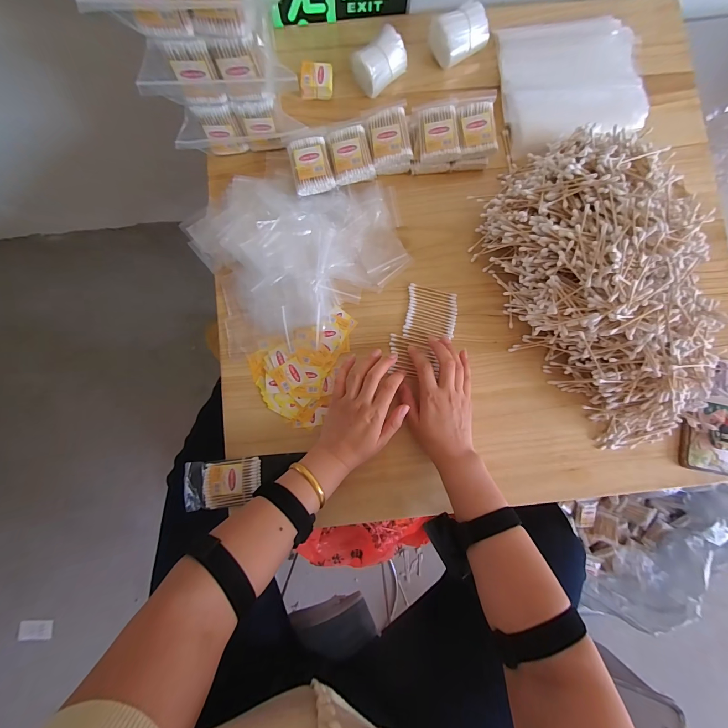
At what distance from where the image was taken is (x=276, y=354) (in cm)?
45.9

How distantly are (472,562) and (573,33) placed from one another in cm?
76.7

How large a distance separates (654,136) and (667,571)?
0.98 meters

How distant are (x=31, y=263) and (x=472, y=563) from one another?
4.637 feet

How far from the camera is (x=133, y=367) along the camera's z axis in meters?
1.03

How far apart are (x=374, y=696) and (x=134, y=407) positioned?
3.432 feet

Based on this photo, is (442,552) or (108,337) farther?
(108,337)

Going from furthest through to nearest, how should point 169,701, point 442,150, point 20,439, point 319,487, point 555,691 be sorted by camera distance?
point 20,439, point 442,150, point 319,487, point 555,691, point 169,701

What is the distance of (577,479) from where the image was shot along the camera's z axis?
447 millimetres

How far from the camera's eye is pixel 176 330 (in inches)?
43.98

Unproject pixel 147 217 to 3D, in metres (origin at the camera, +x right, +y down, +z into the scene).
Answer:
(-0.749, -0.507, 1.104)

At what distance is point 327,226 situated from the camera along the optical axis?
0.45m

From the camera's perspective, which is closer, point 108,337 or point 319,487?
point 319,487

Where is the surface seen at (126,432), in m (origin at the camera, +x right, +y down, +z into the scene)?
(-0.786, 0.227, 1.056)

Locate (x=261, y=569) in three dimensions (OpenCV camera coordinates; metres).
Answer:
(-0.099, 0.199, 0.308)

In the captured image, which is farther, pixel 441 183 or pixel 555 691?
pixel 441 183

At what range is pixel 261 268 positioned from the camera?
44.0 centimetres

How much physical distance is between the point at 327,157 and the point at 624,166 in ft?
1.22

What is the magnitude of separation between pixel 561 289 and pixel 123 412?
1242mm

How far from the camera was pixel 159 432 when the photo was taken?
3.659 feet

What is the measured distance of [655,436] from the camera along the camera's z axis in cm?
44.4

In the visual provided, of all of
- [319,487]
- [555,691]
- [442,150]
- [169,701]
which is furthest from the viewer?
[442,150]

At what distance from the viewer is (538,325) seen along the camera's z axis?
1.380 feet
